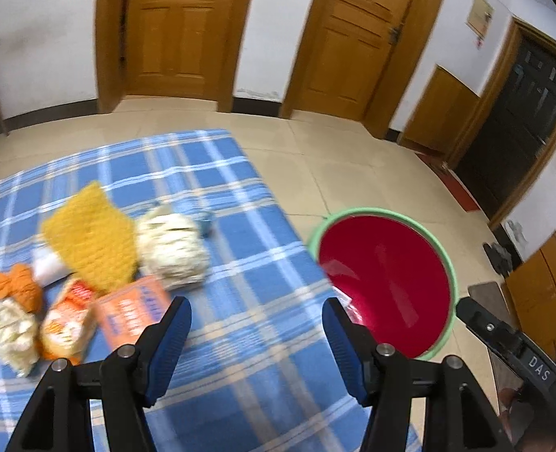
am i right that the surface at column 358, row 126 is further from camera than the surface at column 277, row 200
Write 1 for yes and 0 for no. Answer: 1
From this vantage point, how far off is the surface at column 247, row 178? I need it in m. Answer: 0.31m
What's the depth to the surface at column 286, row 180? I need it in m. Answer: 1.26m
